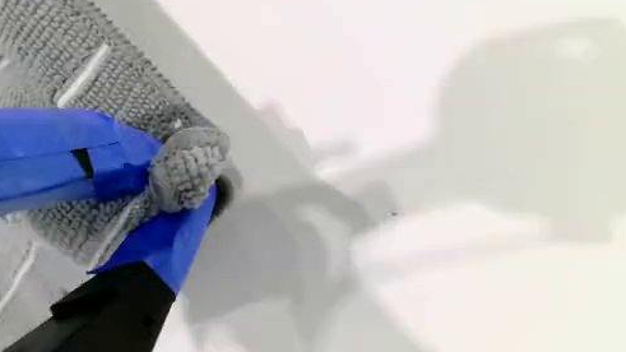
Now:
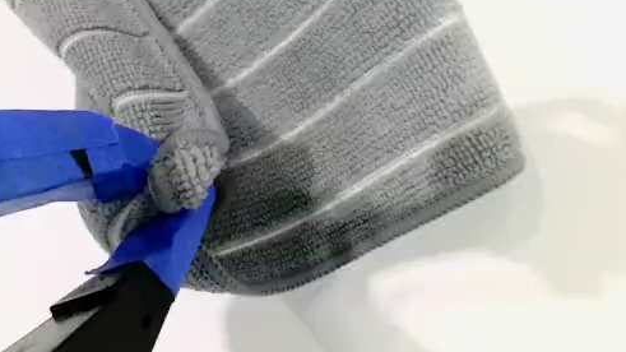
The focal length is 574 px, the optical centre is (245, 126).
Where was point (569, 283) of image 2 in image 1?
out of view
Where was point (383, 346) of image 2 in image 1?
out of view
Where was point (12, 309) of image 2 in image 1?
out of view
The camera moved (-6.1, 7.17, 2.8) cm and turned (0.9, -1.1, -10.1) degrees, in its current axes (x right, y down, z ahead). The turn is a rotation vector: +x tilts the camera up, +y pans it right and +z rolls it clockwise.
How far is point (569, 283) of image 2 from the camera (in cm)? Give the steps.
In image 1: out of view, so can't triangulate
Estimated depth ≈ 15.4 cm
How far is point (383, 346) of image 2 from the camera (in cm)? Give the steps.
In image 1: out of view, so can't triangulate
Estimated depth ≈ 17.5 cm
